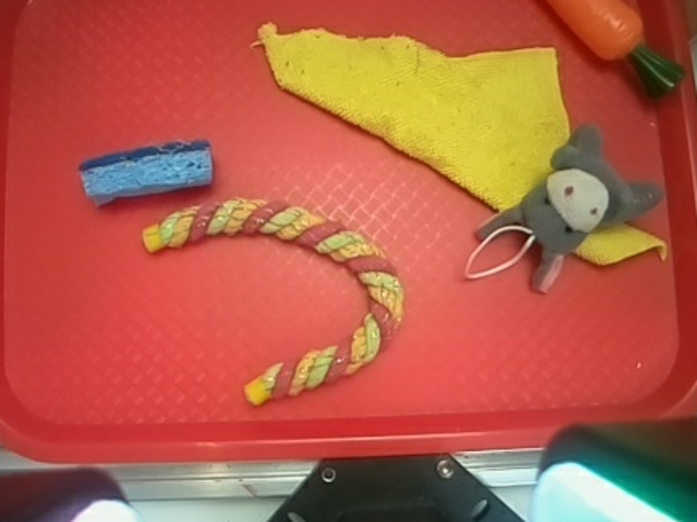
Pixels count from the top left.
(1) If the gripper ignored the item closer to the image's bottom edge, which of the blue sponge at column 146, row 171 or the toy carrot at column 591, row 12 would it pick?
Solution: the toy carrot
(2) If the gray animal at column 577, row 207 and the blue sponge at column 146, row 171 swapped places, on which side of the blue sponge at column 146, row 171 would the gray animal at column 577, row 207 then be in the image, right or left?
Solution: left
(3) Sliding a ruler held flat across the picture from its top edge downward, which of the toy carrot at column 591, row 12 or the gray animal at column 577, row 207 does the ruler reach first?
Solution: the toy carrot
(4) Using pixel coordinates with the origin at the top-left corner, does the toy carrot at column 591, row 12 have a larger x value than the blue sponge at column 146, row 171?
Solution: yes
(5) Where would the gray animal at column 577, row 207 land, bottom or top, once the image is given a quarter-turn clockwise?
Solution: bottom
